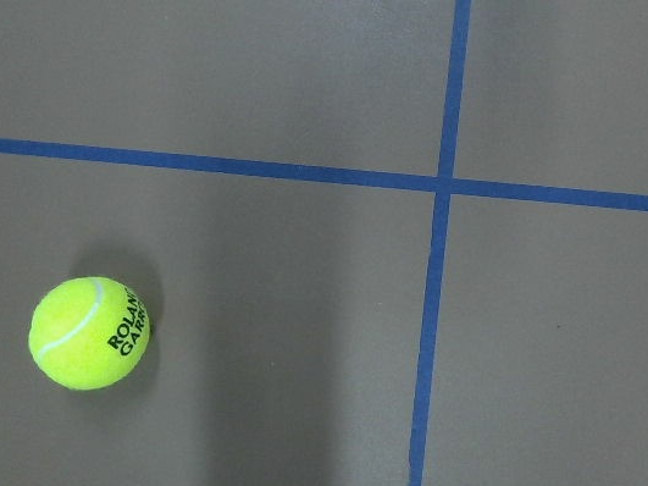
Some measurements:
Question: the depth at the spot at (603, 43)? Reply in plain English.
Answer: The depth is 35.4 cm.

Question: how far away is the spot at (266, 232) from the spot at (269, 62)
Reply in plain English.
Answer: About 11.4 cm apart.

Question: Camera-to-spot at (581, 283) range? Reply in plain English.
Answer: 35.8 cm or so.

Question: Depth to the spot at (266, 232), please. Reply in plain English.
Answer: I'd estimate 38.0 cm.

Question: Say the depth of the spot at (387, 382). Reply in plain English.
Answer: The spot at (387, 382) sits about 37.2 cm away.

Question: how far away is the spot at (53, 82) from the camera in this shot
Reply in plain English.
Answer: 39.5 cm.

